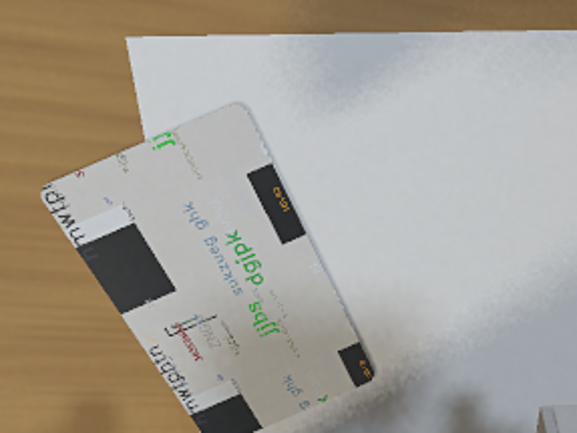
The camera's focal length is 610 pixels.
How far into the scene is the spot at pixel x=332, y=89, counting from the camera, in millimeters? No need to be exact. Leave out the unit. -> 158
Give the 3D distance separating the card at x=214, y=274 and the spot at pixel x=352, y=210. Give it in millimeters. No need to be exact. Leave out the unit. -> 41
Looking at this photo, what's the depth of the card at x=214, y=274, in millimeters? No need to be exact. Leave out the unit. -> 170
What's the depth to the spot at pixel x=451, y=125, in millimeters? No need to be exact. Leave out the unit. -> 159
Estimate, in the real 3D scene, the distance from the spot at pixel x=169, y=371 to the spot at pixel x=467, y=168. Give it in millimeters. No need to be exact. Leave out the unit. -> 100
